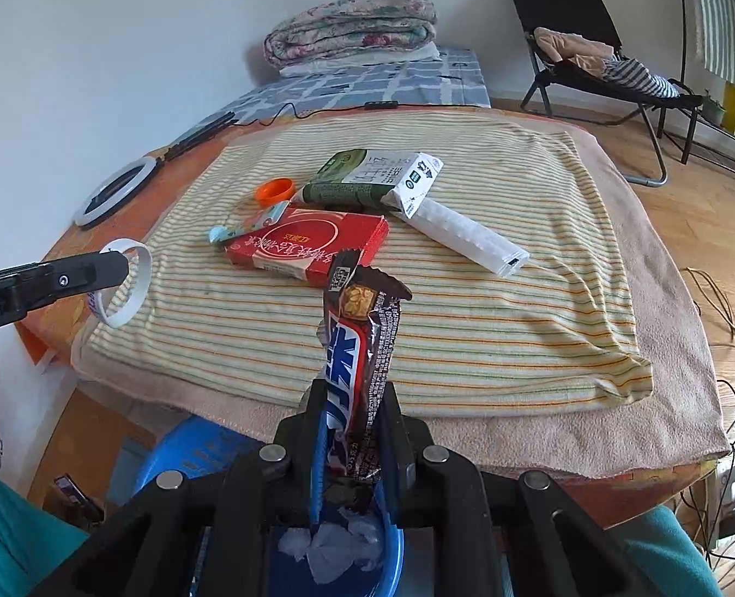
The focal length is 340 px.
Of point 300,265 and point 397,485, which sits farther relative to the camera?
point 300,265

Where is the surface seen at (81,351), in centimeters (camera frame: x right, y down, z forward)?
(-33.4, 6.2, 28.4)

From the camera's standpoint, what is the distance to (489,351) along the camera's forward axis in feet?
0.719

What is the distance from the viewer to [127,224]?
482mm

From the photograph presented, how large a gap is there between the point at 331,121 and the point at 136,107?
754mm

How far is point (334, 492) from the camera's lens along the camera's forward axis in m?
0.102

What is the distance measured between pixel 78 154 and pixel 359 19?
43.79 inches

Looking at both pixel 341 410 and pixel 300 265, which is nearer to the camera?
pixel 341 410

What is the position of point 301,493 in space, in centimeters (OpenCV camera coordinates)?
(-1.5, 4.6, 6.8)

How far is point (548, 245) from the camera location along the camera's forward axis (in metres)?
0.275

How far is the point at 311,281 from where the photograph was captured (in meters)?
0.270

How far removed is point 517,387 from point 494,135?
0.380m

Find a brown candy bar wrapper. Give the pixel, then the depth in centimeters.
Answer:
[361, 342], 9.8 centimeters

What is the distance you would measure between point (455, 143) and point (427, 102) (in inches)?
13.32

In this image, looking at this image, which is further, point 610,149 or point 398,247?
point 610,149

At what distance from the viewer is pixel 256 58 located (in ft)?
4.031

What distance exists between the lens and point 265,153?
474mm

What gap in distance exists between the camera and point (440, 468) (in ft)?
0.235
